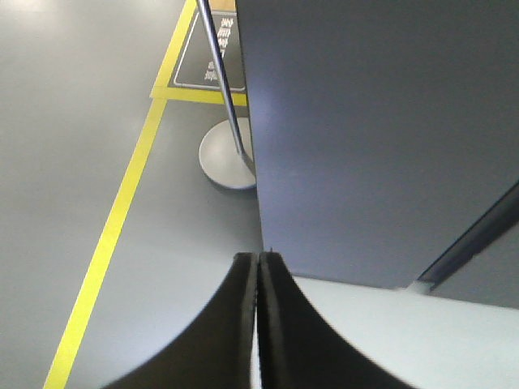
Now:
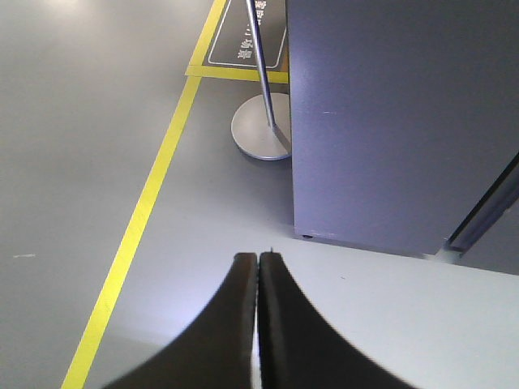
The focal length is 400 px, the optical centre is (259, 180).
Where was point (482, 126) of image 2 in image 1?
[448, 185]
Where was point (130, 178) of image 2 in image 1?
[93, 210]
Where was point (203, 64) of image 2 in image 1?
[169, 85]
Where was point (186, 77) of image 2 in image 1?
[152, 99]
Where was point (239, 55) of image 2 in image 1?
[206, 76]
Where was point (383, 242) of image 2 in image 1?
[354, 276]
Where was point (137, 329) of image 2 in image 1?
[102, 377]
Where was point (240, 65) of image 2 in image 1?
[206, 87]
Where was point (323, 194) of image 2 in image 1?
[292, 237]
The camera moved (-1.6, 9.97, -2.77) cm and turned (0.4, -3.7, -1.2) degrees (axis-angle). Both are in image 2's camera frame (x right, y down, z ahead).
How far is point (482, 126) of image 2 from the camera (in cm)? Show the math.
In image 1: (448, 185)
Lens distortion: small
Corrected for the turn = (448, 185) rotated by (-0.4, 3.7, 1.2) degrees = (480, 192)
Shift in y = 192 - 126 = 66 px
Pixels from centre = 192 - 180 = 12 px
Depth = (focal length * move down - pixels from centre * move ahead) / shift = (400 * 9.97 - 12 * (-2.77)) / 66 = (3988 - (-33.24)) / 66 = 4021.24 / 66 = 60.9 cm
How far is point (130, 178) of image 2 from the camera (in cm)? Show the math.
In image 1: (93, 210)
Lens distortion: small
Corrected for the turn = (93, 210) rotated by (-0.4, 3.7, 1.2) degrees = (122, 209)
Shift in y = 209 - 178 = 31 px
Pixels from centre = 209 - 180 = 29 px
Depth = (focal length * move down - pixels from centre * move ahead) / shift = (400 * 9.97 - 29 * (-2.77)) / 31 = (3988 - (-80.33)) / 31 = 4068.33 / 31 = 131.2 cm
